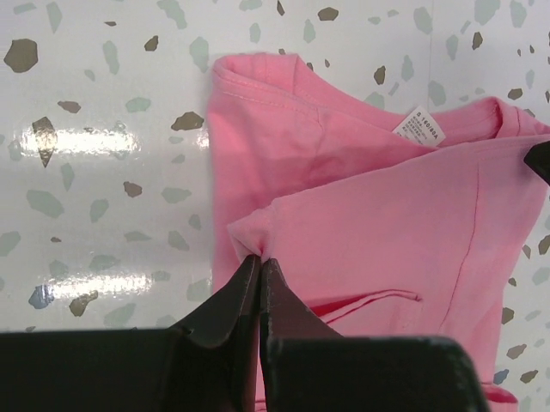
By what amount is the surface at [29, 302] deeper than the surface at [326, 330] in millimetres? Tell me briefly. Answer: Something like 118 millimetres.
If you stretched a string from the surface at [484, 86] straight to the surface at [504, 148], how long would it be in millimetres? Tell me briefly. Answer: 58 millimetres
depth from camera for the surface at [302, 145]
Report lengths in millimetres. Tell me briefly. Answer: Estimated at 199 millimetres.
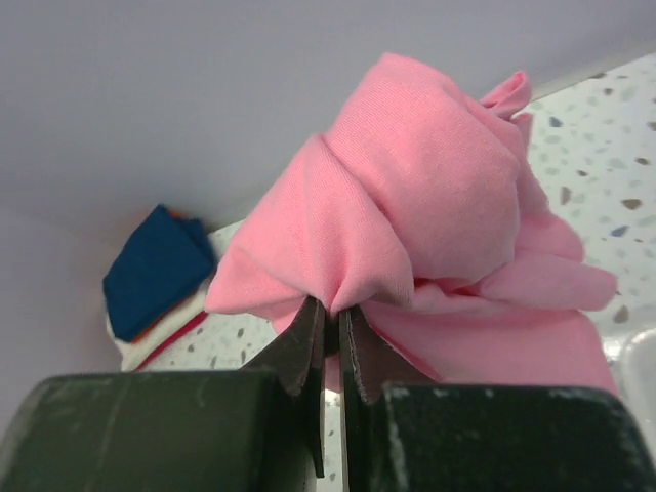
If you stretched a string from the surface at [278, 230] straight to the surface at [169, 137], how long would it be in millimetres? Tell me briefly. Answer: 626 millimetres
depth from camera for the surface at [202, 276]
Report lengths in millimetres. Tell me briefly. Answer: Estimated at 762 millimetres.
